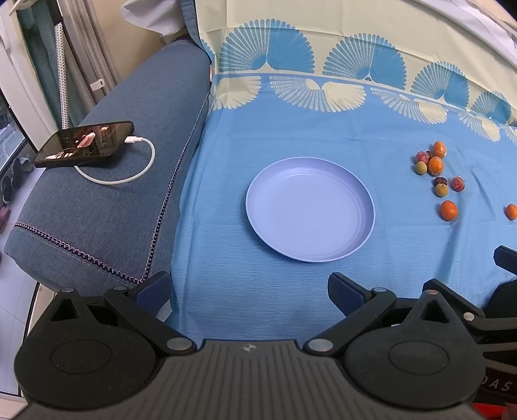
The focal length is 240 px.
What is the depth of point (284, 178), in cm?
40.5
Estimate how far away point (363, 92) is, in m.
0.57
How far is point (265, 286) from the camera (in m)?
0.31
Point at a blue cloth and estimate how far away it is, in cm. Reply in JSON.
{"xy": [236, 289], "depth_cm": 30.6}
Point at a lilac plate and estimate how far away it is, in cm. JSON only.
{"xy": [307, 207], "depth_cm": 37.3}
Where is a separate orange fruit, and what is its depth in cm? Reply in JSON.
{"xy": [448, 209], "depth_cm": 32.7}
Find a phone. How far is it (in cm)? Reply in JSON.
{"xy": [83, 145], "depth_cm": 24.8}
